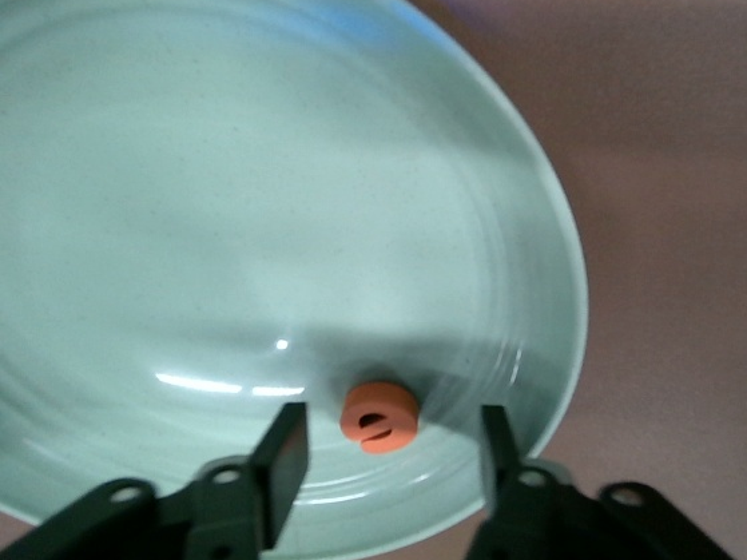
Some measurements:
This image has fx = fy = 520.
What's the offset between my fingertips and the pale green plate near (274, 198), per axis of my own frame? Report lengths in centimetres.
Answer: left: 3.0 cm, up: 7.5 cm and back: 2.1 cm
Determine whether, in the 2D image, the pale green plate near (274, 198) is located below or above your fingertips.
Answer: above
